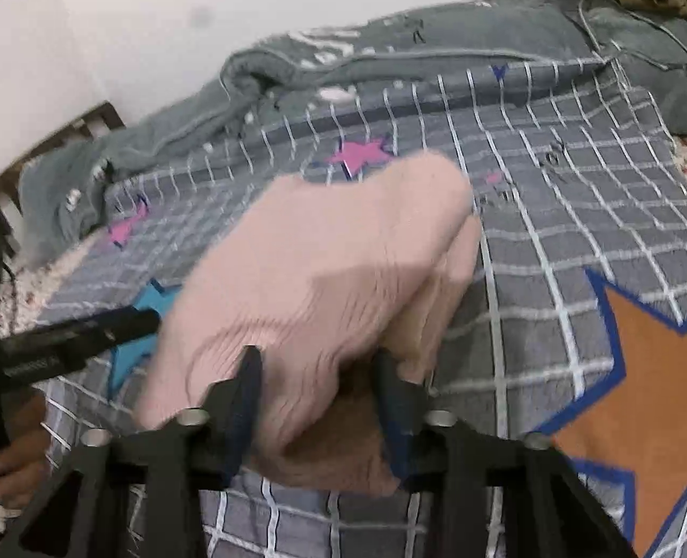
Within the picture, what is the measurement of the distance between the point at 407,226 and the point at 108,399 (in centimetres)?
29.9

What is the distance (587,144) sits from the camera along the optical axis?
0.940 feet

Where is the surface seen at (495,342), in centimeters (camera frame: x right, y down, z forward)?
(8.4, 3.5, 16.7)

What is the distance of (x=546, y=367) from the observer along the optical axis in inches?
5.68

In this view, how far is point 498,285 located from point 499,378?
0.208 feet

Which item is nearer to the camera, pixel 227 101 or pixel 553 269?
pixel 553 269

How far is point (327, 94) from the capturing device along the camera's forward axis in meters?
0.48

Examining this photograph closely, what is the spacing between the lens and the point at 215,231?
1.339ft

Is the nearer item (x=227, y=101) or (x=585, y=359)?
(x=585, y=359)

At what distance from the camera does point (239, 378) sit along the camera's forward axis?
0.10 m

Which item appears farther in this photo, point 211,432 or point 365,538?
point 365,538

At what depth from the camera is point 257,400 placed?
0.10 meters

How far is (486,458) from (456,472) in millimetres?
10

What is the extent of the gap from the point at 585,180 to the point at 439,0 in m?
0.64

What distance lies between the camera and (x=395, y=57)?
0.42 m

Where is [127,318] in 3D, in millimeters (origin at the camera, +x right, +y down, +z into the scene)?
(-134, 26, 174)

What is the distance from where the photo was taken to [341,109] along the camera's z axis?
457 mm
